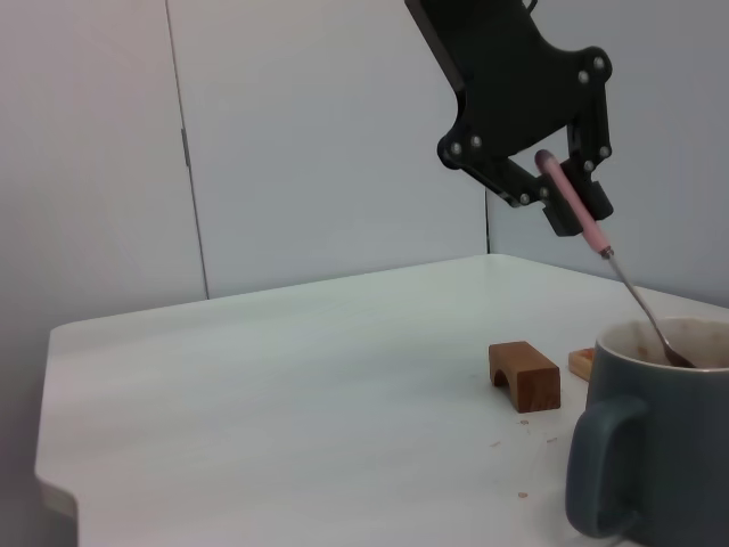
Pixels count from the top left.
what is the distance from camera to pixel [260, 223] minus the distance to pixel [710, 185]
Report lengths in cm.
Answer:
Around 21.0 centimeters deeper.
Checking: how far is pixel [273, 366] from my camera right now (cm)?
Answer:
Maybe 58.9 centimeters.
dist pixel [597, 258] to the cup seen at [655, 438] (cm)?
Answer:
The distance is about 55.0 centimeters.
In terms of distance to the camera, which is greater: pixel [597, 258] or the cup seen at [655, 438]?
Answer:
Pixel [597, 258], I'd say.
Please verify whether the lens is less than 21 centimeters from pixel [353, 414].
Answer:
Nope.
